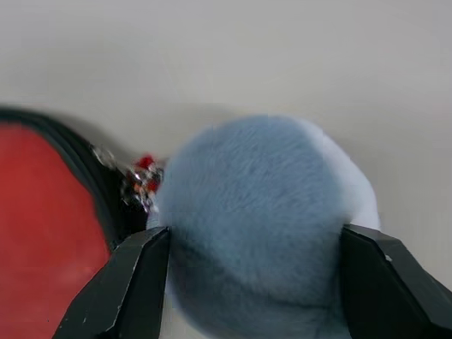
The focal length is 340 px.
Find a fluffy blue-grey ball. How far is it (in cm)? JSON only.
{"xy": [256, 232], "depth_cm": 8.8}
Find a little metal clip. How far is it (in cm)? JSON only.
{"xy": [138, 183], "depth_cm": 13.7}
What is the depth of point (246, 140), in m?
0.10
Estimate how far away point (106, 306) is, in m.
0.06
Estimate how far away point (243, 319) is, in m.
0.09
